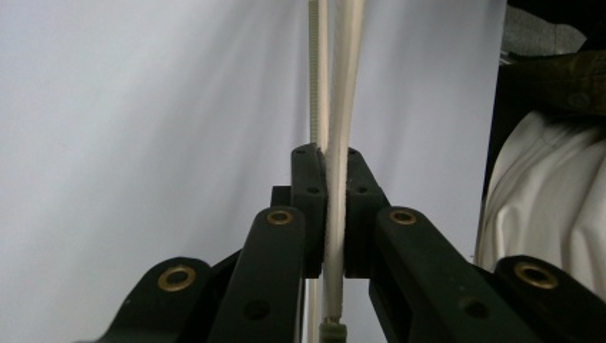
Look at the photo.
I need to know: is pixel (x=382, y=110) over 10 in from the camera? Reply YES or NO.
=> NO.
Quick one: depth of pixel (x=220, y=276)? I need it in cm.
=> Approximately 6.7 cm.
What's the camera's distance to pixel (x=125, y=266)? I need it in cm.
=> Approximately 14.2 cm.
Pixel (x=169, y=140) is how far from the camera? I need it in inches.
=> Approximately 6.5 in.
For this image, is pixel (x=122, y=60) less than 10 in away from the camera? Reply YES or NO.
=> YES.
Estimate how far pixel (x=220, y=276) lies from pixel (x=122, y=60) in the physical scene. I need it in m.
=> Approximately 0.163 m.
